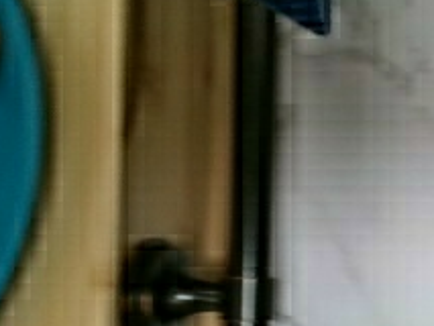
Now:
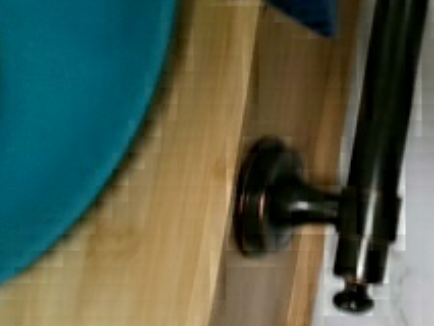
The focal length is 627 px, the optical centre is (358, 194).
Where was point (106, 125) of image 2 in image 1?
out of view
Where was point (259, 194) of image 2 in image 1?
[144, 293]
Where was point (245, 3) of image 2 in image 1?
[111, 133]
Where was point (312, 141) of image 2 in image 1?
[200, 238]
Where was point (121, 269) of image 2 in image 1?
out of view
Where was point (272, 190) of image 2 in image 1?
[157, 287]
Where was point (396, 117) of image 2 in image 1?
[261, 210]
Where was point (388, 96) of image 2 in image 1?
[252, 194]
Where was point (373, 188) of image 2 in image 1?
[245, 275]
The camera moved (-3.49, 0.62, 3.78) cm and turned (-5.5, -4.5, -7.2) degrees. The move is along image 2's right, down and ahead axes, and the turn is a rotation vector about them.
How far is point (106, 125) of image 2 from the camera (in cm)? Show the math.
Match in image 1: out of view, so can't triangulate
Depth by eye ≈ 21.2 cm
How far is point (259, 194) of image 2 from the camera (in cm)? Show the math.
Match in image 1: (144, 293)
Lens distortion: small
With the camera's turn undone = (144, 293) rotated by (5.5, 4.5, 7.2) degrees = (193, 207)
Disparity in x = 193 - 259 = -66 px
Pixels from centre = 193 - 358 = -165 px
Depth = (focal length · move right - pixels from centre · move ahead) / disparity = (627 · (-3.49) - (-165) · 3.78) / (-66) = (-2188.23 - (-623.7)) / (-66) = -1564.53 / (-66) = 23.7 cm
